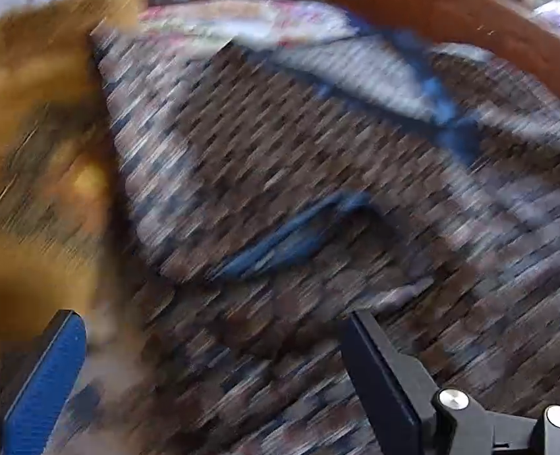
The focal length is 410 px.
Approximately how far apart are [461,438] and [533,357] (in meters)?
0.18

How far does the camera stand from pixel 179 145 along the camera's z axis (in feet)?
0.84

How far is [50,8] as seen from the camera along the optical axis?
0.27m

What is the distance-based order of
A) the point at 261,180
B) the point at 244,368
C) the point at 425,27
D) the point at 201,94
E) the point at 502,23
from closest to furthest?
the point at 244,368
the point at 261,180
the point at 201,94
the point at 502,23
the point at 425,27

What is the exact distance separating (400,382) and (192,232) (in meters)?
0.15

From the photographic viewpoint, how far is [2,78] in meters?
0.21

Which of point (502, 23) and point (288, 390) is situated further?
point (502, 23)

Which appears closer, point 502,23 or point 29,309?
point 29,309

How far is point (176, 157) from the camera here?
0.25 meters

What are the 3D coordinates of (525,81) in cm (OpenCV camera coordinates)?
(34.1, -18.9, 45.3)

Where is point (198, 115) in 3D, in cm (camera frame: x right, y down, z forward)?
(-5.9, -8.4, 29.2)

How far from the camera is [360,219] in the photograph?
0.795 ft

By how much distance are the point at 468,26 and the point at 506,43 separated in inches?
7.90

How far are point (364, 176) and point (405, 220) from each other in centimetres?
4.6

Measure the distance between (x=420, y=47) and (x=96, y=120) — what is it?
41.7 centimetres

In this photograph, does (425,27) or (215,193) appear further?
(425,27)

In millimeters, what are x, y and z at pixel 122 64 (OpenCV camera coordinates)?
(-101, -108, 239)

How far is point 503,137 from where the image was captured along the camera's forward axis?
12.87 inches

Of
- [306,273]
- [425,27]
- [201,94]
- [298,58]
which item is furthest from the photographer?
[425,27]

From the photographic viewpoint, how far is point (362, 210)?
247 mm

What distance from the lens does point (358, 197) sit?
255 millimetres

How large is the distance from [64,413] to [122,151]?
132mm

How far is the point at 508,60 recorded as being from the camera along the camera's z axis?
129.7 cm
